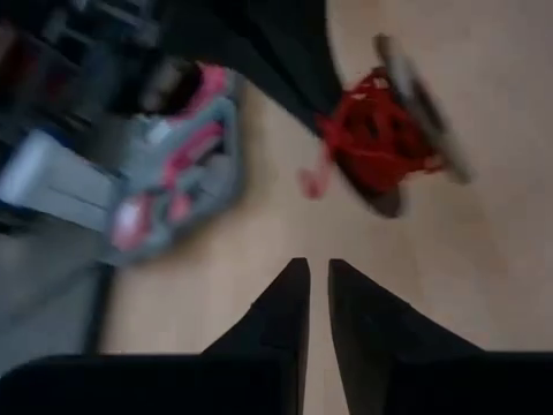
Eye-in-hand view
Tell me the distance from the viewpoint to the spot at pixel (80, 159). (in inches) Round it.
93 in
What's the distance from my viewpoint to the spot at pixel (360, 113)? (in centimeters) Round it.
14 cm
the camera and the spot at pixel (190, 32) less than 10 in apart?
Yep
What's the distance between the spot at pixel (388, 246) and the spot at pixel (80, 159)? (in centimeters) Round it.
251 cm
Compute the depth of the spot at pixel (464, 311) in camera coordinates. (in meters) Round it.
0.18 m
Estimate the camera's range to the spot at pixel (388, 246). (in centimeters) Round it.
22 cm
